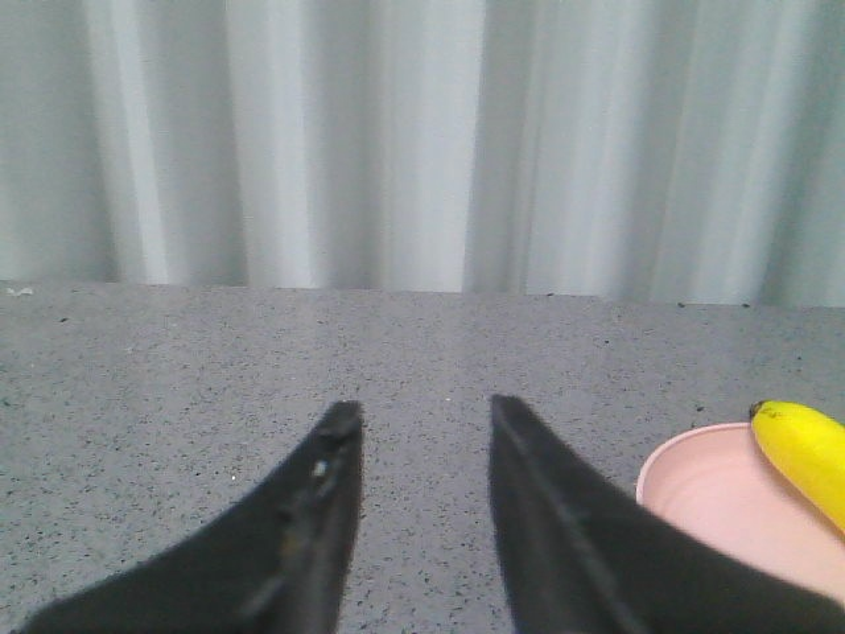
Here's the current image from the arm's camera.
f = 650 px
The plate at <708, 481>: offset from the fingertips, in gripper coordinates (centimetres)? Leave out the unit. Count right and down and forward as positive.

17.2, 17.0, 22.5

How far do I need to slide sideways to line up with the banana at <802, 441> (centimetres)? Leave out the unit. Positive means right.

21.1

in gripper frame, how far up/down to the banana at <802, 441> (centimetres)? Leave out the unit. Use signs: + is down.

13.2

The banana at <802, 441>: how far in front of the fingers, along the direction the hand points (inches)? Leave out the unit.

8.2

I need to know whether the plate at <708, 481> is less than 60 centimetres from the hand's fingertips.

yes

